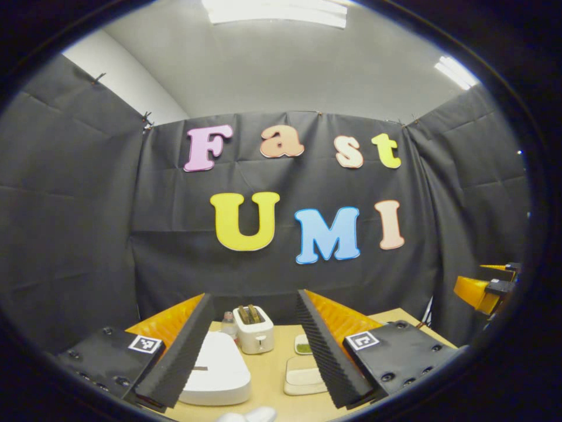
> Depth estimate for the spot at <292, 92>, please. [cm] Say it as you would aloud.
Two hundred twelve centimetres
> Which one is farther, camera-wise: the spot at <235, 95> or the spot at <170, 214>?
The spot at <235, 95>
> Distance of the spot at <155, 250> from the lens (cm)? Say it as you would aloud.
Eighty-six centimetres
